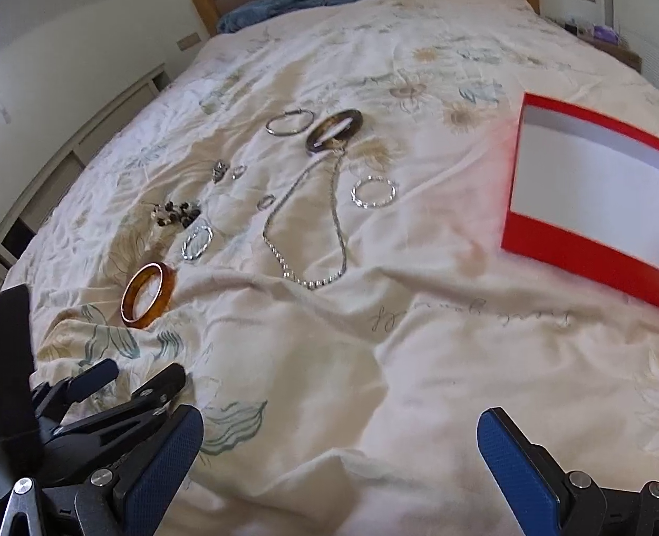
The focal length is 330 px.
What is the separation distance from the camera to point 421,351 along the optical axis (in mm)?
178

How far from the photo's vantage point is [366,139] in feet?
1.092

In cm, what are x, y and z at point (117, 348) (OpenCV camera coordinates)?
(-20.7, 7.0, 26.0)

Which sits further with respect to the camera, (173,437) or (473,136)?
(473,136)

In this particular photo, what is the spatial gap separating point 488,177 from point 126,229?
0.400 meters

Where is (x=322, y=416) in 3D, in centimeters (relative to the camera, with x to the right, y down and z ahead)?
(-0.4, 8.4, 17.1)

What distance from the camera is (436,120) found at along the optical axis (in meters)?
0.327

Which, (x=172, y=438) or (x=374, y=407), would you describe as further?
(x=374, y=407)

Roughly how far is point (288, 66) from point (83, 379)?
63.1cm

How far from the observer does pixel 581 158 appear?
0.242 meters

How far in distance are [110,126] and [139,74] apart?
455mm

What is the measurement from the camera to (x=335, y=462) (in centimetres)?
13.5

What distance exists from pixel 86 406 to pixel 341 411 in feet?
0.743

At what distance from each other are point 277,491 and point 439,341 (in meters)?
0.124

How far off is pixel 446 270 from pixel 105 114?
2.017 meters

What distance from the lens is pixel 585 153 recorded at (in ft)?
0.800

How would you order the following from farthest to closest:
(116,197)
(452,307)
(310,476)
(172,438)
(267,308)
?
(116,197), (267,308), (452,307), (310,476), (172,438)

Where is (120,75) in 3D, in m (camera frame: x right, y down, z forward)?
(-1.254, -1.225, 1.417)

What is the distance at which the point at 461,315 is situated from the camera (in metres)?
0.185

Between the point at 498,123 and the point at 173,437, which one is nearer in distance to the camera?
the point at 173,437

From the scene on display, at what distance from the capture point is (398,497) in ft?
0.393

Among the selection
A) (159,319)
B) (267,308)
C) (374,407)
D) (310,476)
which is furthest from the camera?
(159,319)

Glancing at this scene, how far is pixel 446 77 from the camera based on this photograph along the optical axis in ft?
1.293
